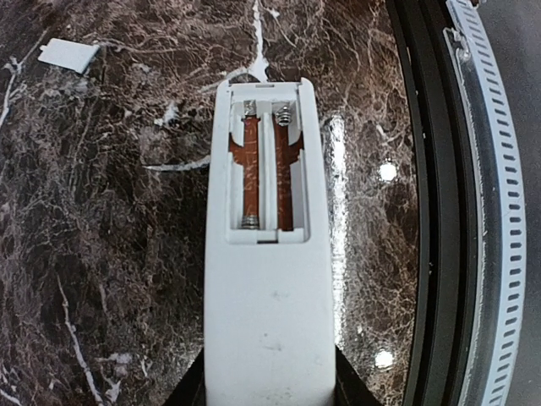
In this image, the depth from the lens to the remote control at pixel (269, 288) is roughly 8 centimeters.
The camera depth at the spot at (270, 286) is 8 centimeters.
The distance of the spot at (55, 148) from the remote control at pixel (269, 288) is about 19 centimeters.
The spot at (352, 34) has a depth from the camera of 19 centimeters.
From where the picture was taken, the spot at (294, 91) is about 10 centimeters away.
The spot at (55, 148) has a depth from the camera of 17 centimeters.
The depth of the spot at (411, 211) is 18 centimeters.
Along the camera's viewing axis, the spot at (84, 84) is 18 centimeters out.
